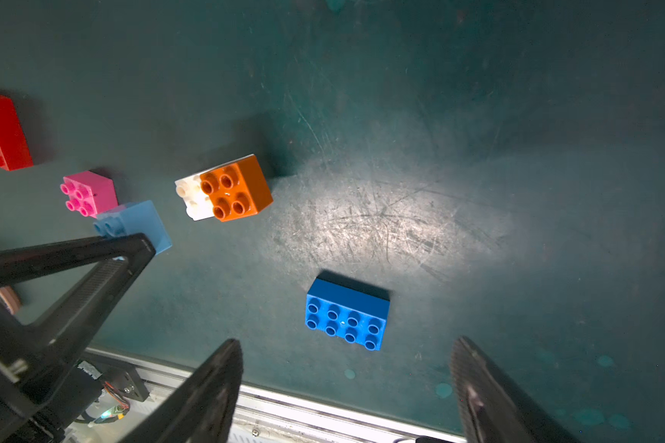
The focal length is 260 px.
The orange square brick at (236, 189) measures 4 centimetres across.
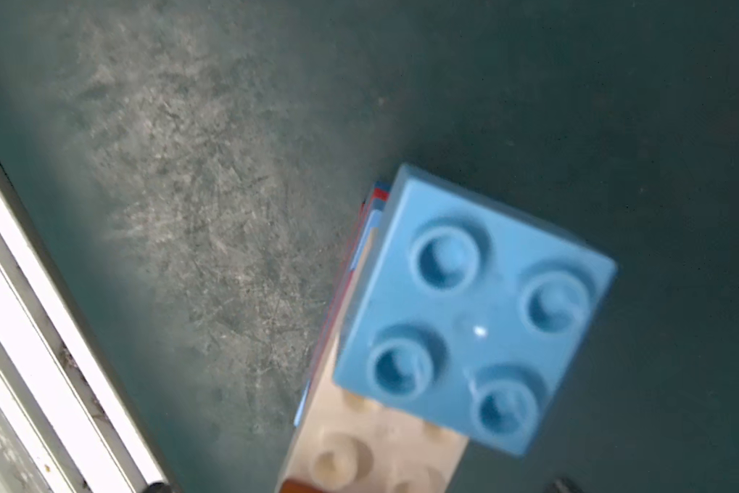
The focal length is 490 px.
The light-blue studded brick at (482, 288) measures 3 centimetres across.
